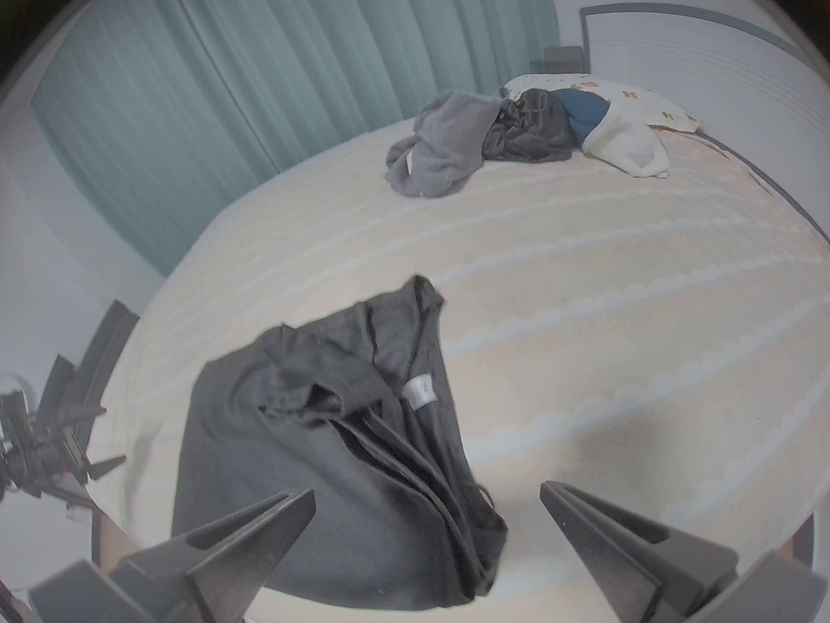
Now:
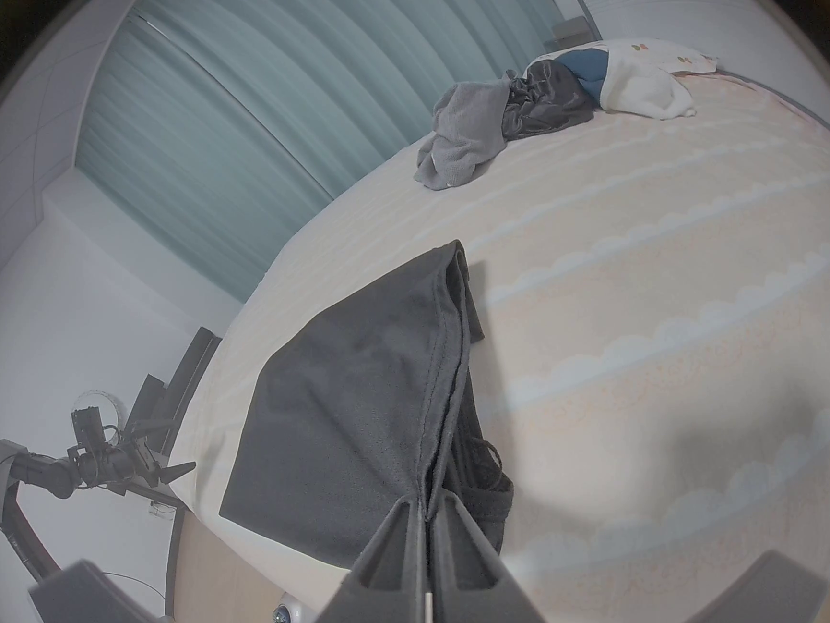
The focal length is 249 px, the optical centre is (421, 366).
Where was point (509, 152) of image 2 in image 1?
[486, 173]
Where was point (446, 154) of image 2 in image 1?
[427, 163]
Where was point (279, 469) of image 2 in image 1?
[241, 504]
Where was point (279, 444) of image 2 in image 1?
[237, 475]
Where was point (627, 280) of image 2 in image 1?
[596, 344]
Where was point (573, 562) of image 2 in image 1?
[553, 576]
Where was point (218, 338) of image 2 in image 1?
[134, 316]
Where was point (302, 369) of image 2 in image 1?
[257, 388]
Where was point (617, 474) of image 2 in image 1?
hidden
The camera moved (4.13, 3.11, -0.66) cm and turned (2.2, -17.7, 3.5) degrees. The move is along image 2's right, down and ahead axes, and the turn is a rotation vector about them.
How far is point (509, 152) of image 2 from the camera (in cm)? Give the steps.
Match in image 1: (486, 173)
Lens distortion: too large to triangulate
Depth by eye ≈ 28.5 cm
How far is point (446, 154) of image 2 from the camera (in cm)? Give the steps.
Match in image 1: (427, 163)
Lens distortion: too large to triangulate
Depth by eye ≈ 27.7 cm
